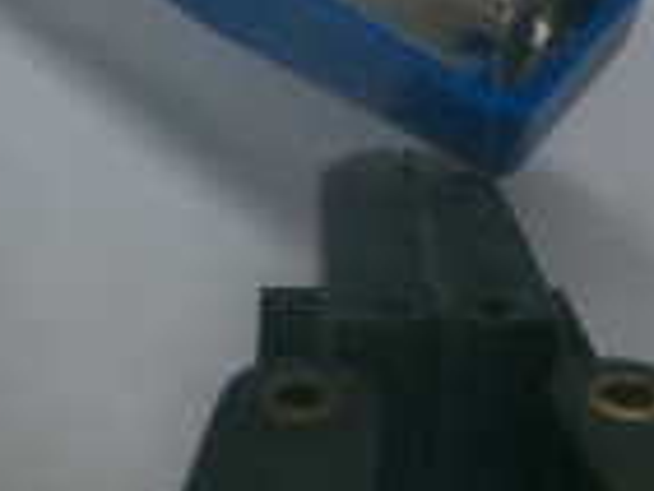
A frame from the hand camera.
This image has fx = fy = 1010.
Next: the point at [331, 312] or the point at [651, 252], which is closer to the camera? the point at [331, 312]
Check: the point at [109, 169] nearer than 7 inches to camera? yes
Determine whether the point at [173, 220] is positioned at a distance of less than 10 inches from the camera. yes
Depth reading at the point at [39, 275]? 4.6 inches
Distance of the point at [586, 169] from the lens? 4.8 inches
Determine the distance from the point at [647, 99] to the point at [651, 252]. 0.9 inches
